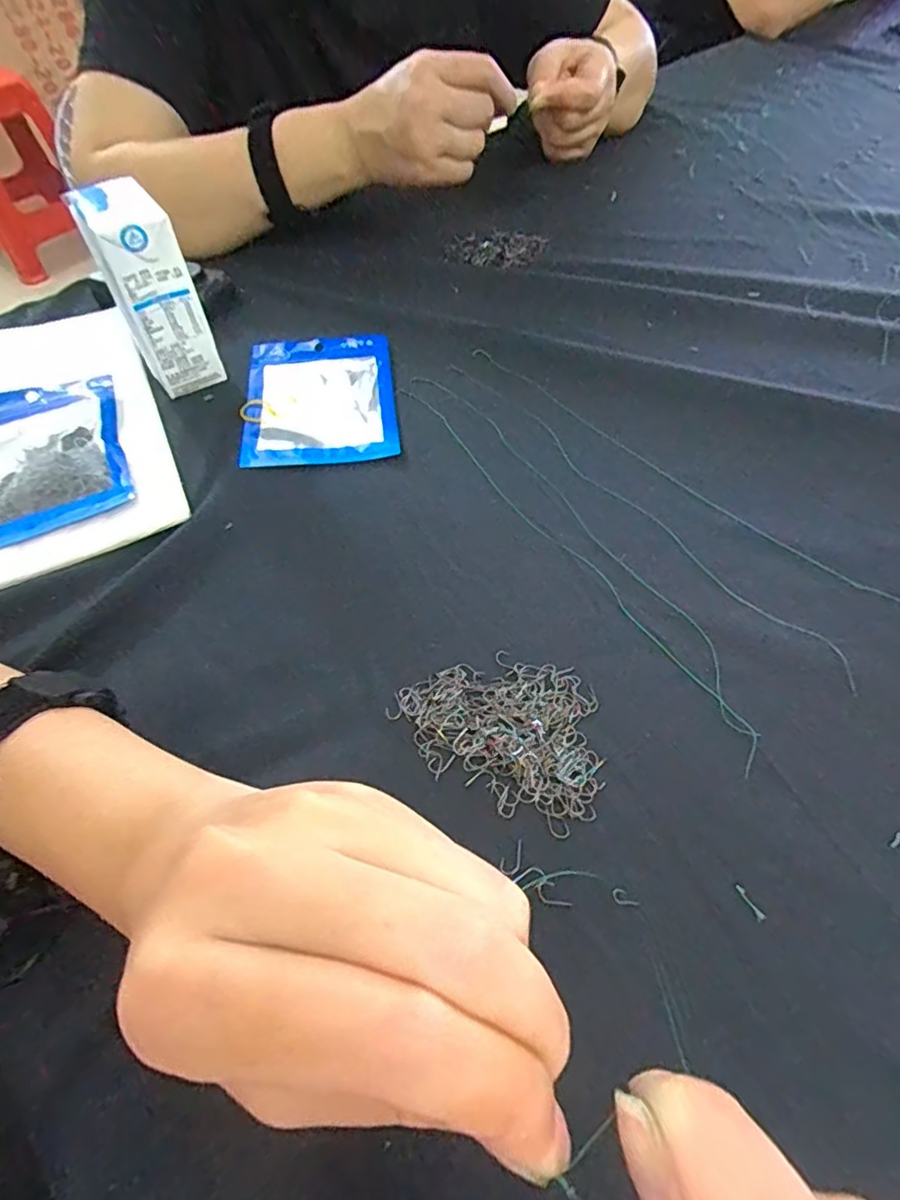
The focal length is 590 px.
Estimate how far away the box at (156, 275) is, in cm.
37.5
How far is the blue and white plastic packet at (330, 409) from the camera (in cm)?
40.1
